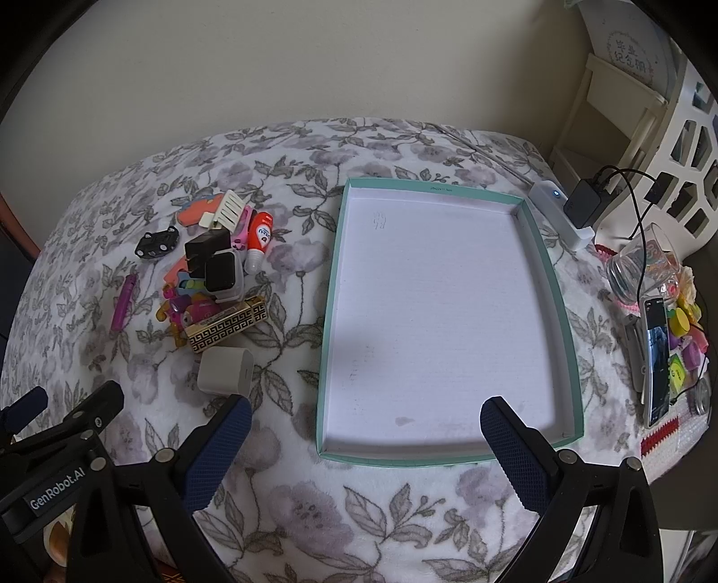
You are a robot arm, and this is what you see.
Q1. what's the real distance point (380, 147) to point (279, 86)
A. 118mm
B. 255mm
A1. B. 255mm

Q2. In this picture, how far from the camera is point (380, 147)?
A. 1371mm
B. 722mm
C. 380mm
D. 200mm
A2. C. 380mm

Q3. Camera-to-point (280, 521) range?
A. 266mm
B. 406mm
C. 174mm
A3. C. 174mm

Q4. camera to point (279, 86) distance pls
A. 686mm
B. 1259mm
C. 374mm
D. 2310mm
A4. C. 374mm

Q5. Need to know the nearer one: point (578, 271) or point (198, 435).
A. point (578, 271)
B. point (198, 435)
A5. B. point (198, 435)

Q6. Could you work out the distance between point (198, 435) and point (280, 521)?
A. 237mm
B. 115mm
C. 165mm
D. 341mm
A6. C. 165mm

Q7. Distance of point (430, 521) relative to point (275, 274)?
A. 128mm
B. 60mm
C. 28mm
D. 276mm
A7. D. 276mm

